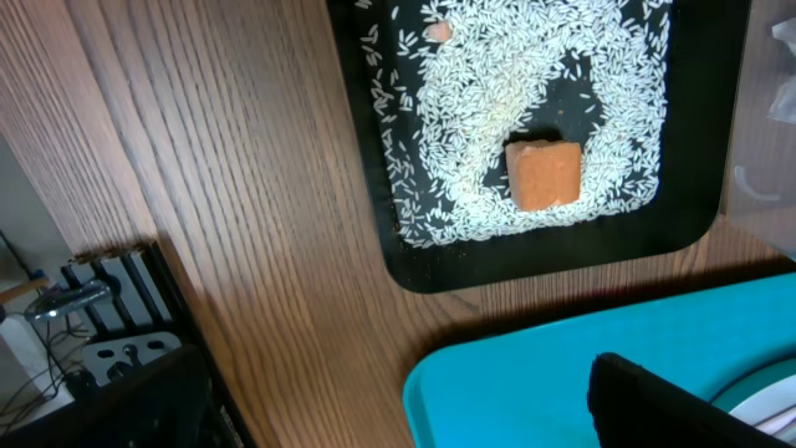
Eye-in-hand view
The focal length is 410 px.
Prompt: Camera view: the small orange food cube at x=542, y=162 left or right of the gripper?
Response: right

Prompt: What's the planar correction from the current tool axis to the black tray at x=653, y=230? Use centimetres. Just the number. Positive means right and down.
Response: [16.6, 4.6]

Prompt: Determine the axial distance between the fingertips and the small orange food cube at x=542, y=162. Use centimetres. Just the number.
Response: 14.4

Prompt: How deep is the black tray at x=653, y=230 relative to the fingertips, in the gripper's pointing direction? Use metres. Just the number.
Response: 0.163

